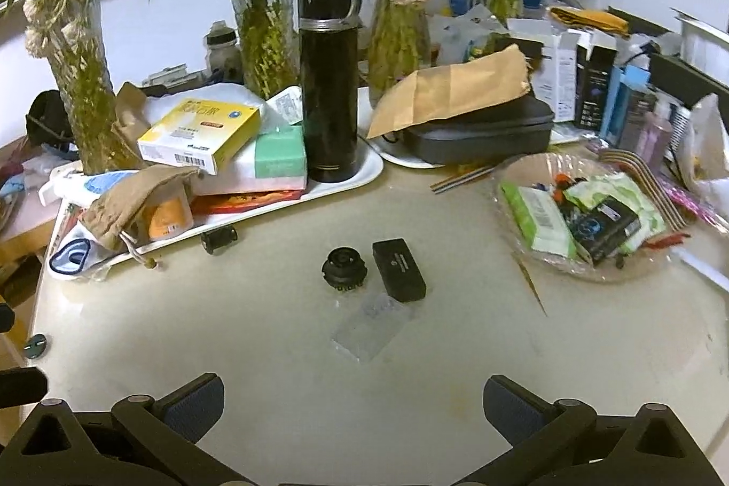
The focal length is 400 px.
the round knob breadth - 1.5 inches
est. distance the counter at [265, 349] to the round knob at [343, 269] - 3.8 inches
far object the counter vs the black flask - The black flask
